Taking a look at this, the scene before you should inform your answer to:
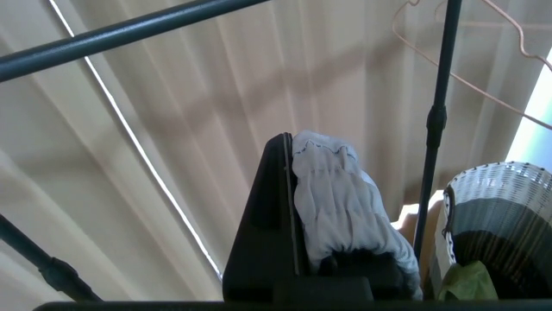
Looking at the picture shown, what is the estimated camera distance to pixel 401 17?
2.321 ft

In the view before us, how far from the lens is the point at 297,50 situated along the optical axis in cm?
67.1

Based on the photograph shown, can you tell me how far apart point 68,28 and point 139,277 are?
2.345ft

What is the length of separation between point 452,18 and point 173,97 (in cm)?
54.9

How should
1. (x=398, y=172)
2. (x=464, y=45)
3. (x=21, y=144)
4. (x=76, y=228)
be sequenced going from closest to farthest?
(x=21, y=144) → (x=76, y=228) → (x=464, y=45) → (x=398, y=172)

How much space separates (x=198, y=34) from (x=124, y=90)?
0.606 feet

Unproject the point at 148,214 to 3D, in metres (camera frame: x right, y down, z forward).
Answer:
(-0.346, 0.167, 0.791)

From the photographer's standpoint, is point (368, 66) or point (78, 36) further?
point (368, 66)

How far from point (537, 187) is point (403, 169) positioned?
1.240 ft

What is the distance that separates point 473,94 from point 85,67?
1.145 meters

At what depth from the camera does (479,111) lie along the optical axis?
1.039 metres

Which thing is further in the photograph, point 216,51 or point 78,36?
point 216,51

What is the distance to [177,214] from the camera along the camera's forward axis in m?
0.787

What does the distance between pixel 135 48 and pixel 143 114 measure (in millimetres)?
132

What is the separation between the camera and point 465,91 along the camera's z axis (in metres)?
0.952

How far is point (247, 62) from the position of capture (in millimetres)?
645

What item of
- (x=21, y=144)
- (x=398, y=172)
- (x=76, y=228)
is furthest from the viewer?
(x=398, y=172)

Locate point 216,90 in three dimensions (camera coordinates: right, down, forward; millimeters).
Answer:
(-124, -147, 637)

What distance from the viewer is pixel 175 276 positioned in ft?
3.211

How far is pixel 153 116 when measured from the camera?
24.56 inches

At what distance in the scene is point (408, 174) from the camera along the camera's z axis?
1086mm

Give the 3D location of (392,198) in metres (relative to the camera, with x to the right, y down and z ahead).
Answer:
(0.485, 0.174, 1.131)
